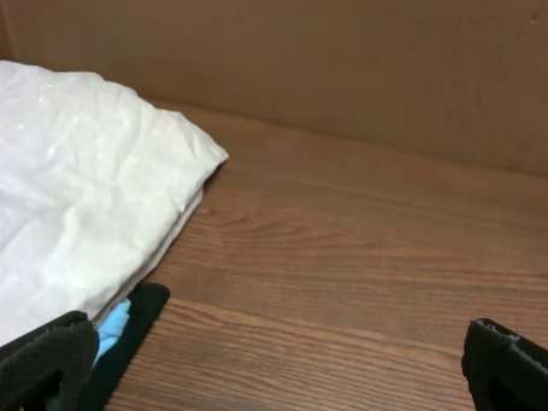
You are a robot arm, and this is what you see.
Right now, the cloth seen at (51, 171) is 11.8in from the gripper tips.
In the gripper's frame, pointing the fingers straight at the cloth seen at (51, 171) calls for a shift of 7.5in left and 2.0in down.
